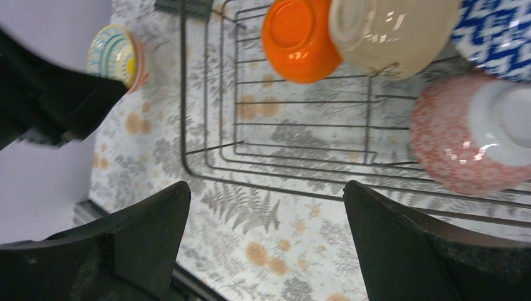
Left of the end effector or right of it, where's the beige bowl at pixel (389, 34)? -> right
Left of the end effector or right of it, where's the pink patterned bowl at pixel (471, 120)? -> right
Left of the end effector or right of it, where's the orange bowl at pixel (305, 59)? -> right
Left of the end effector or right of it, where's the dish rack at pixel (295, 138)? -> right
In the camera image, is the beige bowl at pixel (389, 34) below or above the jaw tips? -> above
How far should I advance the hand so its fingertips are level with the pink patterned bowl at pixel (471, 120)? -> about 3 in
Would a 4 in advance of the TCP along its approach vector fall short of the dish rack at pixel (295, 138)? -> yep
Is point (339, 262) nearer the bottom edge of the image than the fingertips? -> yep
